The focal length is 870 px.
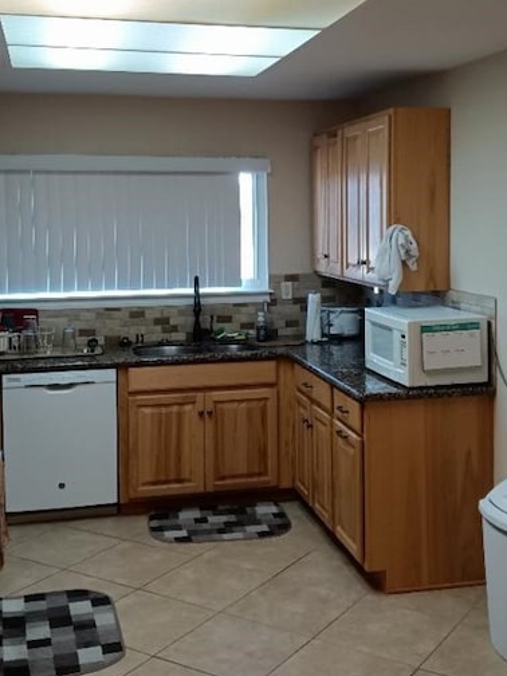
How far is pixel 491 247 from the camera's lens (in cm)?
383

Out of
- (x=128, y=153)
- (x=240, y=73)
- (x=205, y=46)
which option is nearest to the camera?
(x=205, y=46)

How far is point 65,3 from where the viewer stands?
9.46ft

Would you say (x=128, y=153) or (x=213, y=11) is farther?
(x=128, y=153)

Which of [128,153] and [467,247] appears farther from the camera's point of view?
[128,153]

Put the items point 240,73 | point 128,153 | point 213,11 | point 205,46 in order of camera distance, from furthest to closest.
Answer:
1. point 128,153
2. point 240,73
3. point 205,46
4. point 213,11

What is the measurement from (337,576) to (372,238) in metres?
1.65

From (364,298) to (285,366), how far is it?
2.84 feet

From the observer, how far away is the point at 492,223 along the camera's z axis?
12.5ft

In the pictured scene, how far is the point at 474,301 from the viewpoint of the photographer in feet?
13.2

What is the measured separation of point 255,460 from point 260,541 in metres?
0.60

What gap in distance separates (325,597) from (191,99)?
118 inches

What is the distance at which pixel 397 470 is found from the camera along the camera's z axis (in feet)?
12.6

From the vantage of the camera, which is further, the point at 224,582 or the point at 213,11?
the point at 224,582

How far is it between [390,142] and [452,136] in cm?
31

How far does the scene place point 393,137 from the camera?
410cm

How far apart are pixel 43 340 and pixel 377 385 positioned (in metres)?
2.16

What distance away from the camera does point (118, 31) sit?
3298 mm

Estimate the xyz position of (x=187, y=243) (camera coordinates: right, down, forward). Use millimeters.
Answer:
(-409, -586, 5370)

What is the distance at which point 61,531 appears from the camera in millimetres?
4716

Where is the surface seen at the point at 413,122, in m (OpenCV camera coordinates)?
(0.77, -1.04, 4.11)

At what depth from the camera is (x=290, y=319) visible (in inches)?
220

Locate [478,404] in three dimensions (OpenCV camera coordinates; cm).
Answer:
(100, 29, 388)
